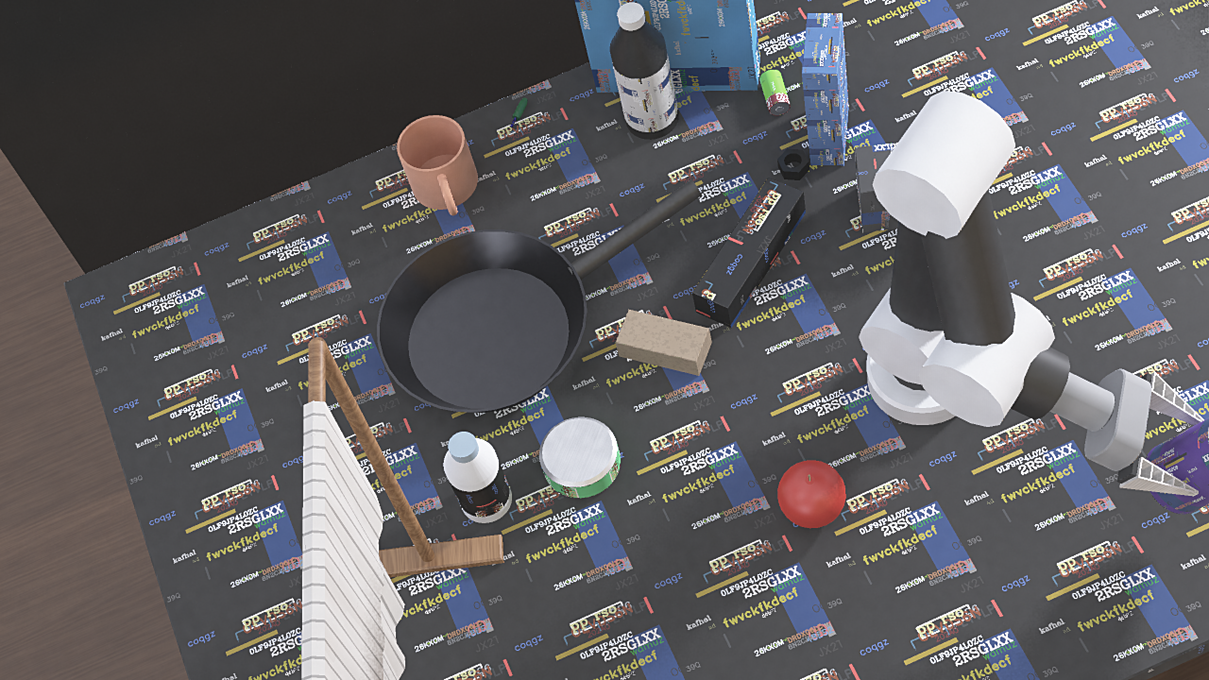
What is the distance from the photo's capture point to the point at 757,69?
240.9 cm

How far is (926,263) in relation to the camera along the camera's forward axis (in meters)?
1.915

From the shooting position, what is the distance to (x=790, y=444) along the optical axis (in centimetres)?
217.0

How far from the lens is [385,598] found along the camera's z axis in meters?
1.984

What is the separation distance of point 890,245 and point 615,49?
383 millimetres

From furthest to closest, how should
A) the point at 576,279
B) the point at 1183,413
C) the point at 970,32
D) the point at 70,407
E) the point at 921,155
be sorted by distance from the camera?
the point at 70,407 > the point at 970,32 > the point at 576,279 > the point at 1183,413 > the point at 921,155

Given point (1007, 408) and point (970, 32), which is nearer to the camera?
point (1007, 408)

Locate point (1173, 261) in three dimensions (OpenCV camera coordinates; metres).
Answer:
(0.627, -0.087, 2.217)

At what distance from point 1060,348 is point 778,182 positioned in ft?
1.207

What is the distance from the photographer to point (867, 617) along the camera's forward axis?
205.6cm

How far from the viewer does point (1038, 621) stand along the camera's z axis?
6.649 feet

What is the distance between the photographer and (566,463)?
84.96 inches

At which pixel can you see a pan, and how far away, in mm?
(495, 313), 2307 mm

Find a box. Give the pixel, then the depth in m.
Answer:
[749,252], 2.251 m

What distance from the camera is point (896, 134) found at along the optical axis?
2.358m

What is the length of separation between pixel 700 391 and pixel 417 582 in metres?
0.372

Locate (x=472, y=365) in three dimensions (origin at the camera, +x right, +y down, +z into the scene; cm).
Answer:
(-14.9, 2.8, 227.5)

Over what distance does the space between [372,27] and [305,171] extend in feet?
0.852

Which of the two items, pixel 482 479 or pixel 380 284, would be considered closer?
pixel 482 479
